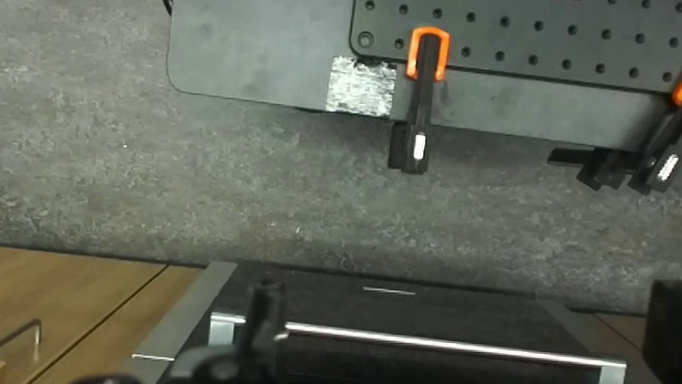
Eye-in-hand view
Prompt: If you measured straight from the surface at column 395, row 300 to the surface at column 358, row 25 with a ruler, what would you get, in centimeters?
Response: 51.3

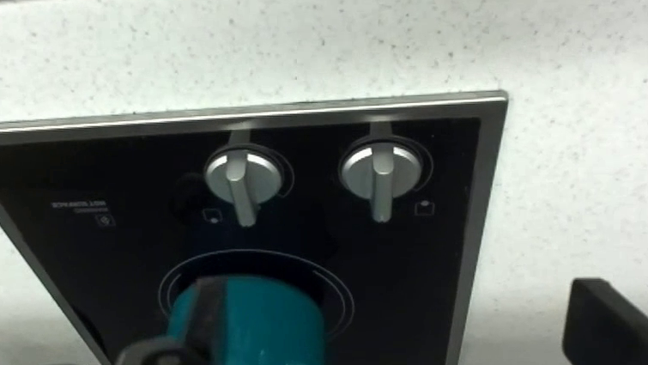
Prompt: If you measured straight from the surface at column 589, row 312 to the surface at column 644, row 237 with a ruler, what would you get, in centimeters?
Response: 27.2

